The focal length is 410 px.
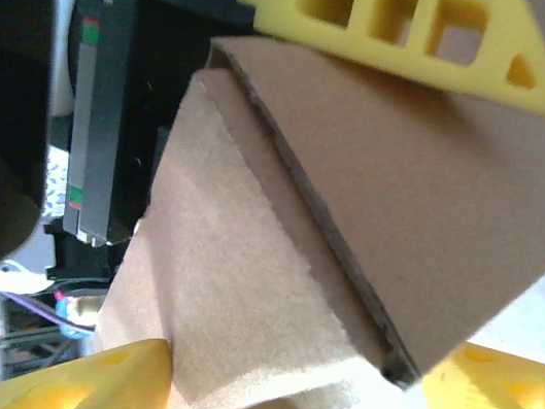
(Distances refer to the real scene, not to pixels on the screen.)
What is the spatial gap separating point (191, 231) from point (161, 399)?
0.04 meters

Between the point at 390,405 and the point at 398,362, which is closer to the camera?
the point at 398,362

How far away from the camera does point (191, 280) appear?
85mm

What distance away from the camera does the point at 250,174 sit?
0.06 m

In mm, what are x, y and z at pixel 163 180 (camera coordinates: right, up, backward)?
(-22, 5, -85)

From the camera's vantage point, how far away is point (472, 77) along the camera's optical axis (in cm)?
6.6

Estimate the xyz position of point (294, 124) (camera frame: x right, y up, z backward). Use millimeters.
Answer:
(3, 12, -63)

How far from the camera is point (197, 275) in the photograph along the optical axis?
8.2 centimetres

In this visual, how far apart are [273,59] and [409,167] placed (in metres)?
0.03

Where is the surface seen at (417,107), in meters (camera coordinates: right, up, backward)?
(0.027, 0.018, -0.072)

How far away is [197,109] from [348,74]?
0.089 feet

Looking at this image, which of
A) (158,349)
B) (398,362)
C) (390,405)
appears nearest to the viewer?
(398,362)

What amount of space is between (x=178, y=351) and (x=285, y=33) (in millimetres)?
72

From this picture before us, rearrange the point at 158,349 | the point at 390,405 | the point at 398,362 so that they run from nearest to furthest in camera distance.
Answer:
the point at 398,362
the point at 158,349
the point at 390,405

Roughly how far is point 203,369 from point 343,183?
0.05 m

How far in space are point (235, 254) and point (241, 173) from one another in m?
0.01

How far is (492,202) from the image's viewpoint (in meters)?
0.07

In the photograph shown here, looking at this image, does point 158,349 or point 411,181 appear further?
point 158,349

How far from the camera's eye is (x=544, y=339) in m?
0.18

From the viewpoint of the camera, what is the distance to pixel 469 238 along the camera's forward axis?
0.206 feet

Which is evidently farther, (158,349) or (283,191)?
(158,349)

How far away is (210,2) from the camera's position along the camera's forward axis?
7.5 centimetres

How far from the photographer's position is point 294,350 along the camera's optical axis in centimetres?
6.4
